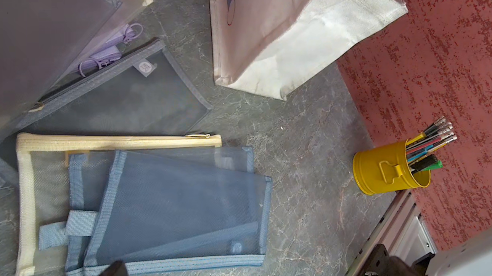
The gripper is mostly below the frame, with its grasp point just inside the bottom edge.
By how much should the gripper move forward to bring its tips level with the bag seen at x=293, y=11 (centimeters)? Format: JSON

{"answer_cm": 26}

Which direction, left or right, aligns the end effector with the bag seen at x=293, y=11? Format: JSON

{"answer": "right"}

